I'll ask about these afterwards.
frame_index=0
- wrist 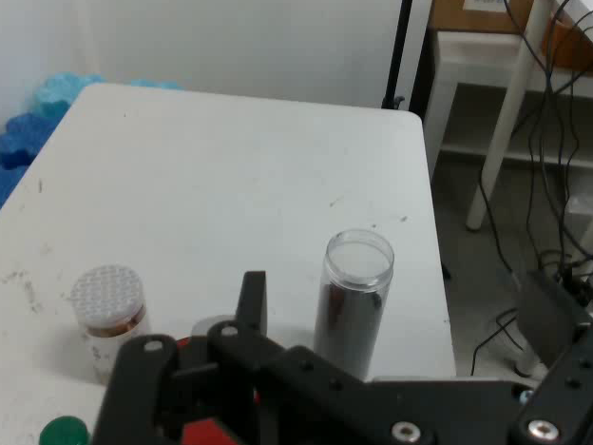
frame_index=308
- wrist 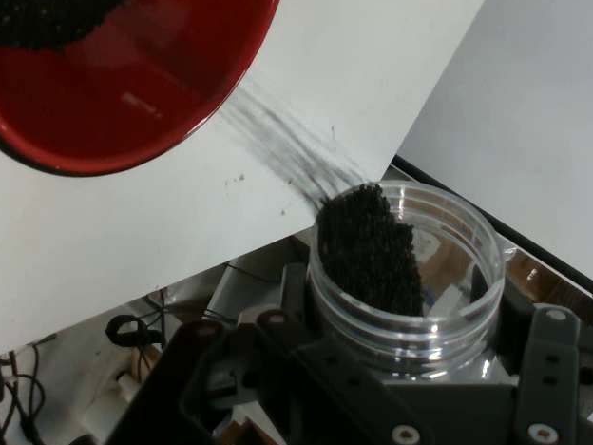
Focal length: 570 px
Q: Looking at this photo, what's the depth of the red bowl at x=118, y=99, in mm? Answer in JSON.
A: {"result_mm": 269}
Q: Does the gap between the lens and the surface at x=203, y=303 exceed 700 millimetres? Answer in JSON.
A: {"result": true}
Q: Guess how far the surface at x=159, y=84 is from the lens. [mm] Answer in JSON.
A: {"result_mm": 278}
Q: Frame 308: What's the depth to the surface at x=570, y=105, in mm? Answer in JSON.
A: {"result_mm": 1077}
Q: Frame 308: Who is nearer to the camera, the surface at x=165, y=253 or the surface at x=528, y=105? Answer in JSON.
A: {"result": "surface at x=165, y=253"}
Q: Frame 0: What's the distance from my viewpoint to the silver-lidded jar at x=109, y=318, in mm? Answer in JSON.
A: {"result_mm": 523}
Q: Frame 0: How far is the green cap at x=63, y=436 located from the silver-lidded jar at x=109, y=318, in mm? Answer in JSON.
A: {"result_mm": 104}
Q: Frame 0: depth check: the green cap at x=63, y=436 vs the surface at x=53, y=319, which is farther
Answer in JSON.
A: {"result": "surface at x=53, y=319"}
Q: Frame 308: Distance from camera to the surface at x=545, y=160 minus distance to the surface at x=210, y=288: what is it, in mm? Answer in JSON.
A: {"result_mm": -644}
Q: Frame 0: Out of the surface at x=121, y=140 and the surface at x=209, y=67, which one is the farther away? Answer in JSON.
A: {"result": "surface at x=209, y=67"}
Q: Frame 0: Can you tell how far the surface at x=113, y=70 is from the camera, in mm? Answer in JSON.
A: {"result_mm": 1447}
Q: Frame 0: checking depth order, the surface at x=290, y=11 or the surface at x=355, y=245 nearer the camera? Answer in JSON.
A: {"result": "surface at x=355, y=245"}
